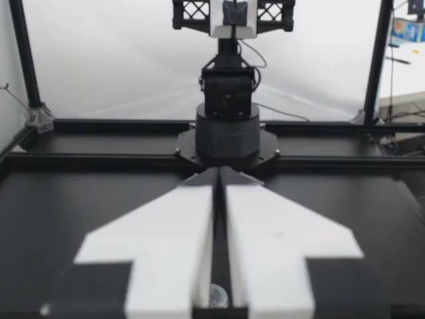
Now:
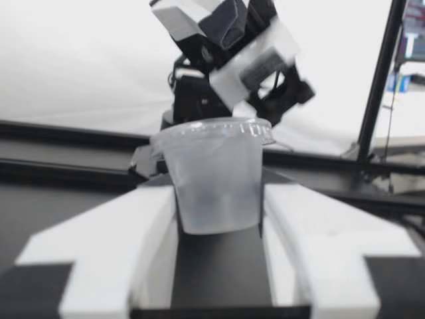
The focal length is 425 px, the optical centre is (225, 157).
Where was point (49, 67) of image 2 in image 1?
[100, 69]
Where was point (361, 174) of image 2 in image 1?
[368, 136]
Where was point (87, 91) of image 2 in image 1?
[133, 85]
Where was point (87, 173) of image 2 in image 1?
[143, 159]
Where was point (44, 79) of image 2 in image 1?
[98, 79]
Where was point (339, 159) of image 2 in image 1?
[348, 125]
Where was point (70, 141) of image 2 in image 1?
[126, 131]
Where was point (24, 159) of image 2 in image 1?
[96, 153]
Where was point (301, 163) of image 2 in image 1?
[316, 131]
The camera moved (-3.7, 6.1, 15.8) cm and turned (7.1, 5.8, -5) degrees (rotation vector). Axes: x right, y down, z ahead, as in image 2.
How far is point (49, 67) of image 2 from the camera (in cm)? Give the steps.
In image 1: (100, 69)
Lens distortion: small
With the camera's turn undone = (100, 69) rotated by (-7.1, -5.8, 5) degrees = (61, 108)
Shift in y = 108 - 67 = 41 px
Pixels from centre = 108 - 157 = -49 px
Depth = (focal length * move down - pixels from centre * move ahead) / shift = (425 * 6.1 - (-49) * 15.8) / 41 = (2592.5 - (-774.2)) / 41 = 3366.7 / 41 = 82.1 cm
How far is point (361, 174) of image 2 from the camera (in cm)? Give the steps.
In image 1: (368, 136)
Lens distortion: small
With the camera's turn undone = (368, 136) rotated by (-7.1, -5.8, 5) degrees = (321, 199)
Shift in x = 321 - 361 = -40 px
Pixels from centre = 321 - 225 = 96 px
Depth = (focal length * move right - pixels from centre * move ahead) / shift = (425 * (-3.7) - 96 * 15.8) / (-40) = (-1572.5 - 1516.8) / (-40) = -3089.3 / (-40) = 77.2 cm
